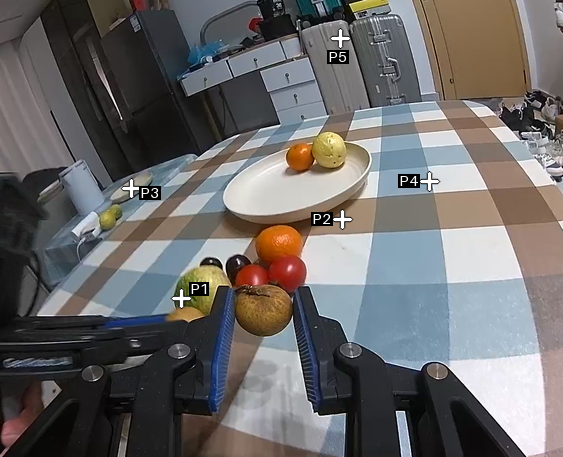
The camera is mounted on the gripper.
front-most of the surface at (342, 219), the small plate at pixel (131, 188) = the surface at (342, 219)
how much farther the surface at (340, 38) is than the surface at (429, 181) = 117.9 cm
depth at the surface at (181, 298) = 21.5 cm
